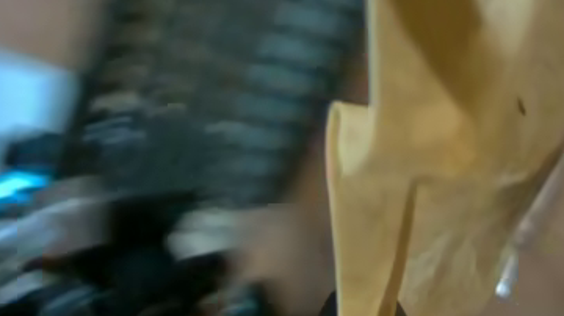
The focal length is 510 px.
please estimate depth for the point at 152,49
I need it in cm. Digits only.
50.6
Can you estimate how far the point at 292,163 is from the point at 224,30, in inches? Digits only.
7.6
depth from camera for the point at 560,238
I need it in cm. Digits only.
28.6
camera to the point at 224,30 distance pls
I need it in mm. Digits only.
512
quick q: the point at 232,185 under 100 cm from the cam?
Yep.
